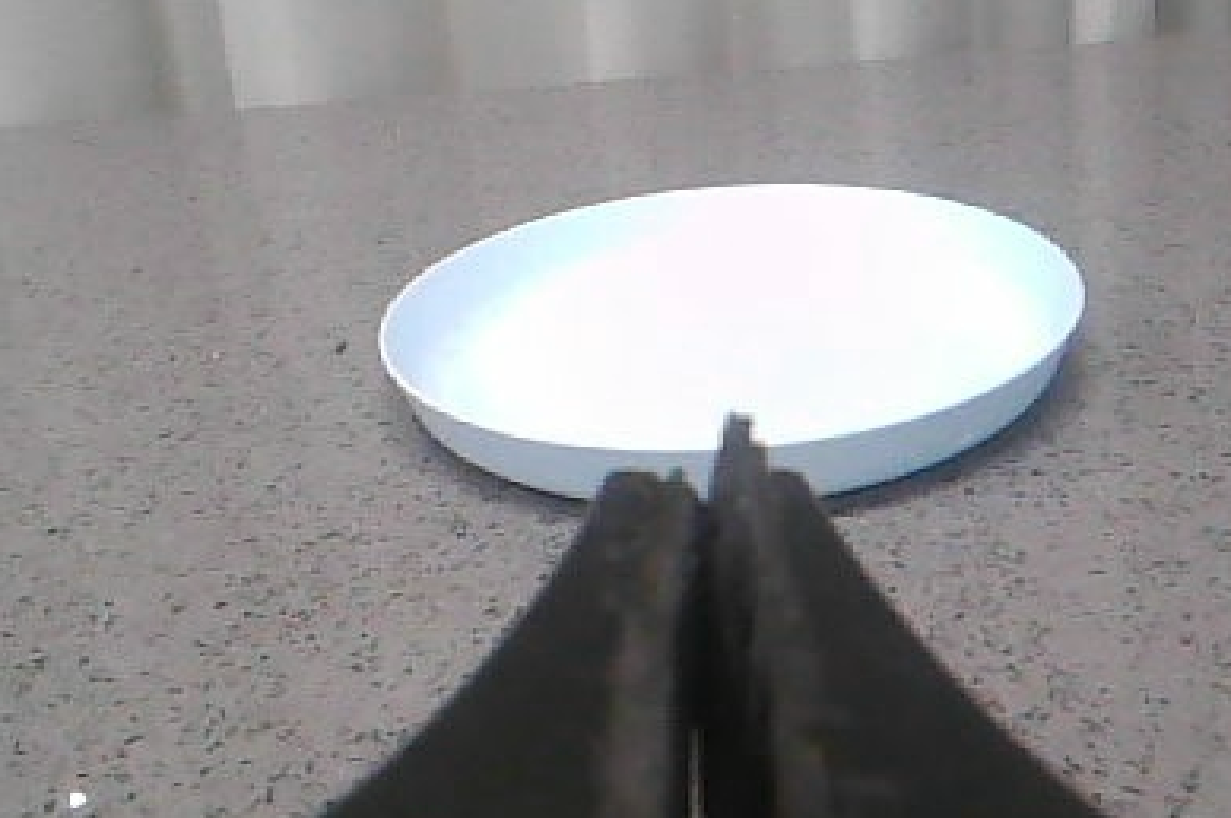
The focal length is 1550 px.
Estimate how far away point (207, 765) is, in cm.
27.4
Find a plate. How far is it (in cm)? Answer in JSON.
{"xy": [880, 328], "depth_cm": 43.7}
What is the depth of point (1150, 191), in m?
0.534
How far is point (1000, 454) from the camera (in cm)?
36.1
